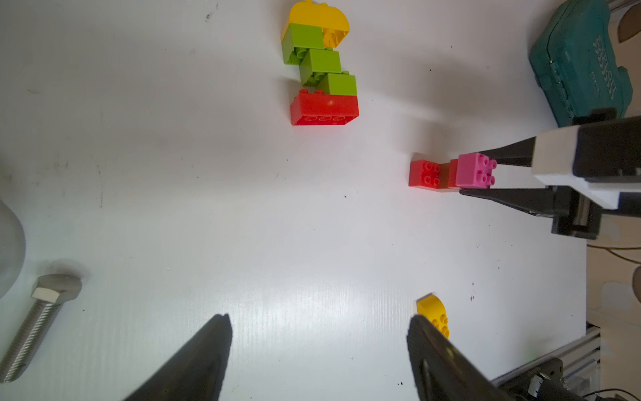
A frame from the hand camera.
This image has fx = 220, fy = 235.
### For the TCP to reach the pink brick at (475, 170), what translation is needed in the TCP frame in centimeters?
17.3 to the right, then 0.3 up, then 17.2 forward

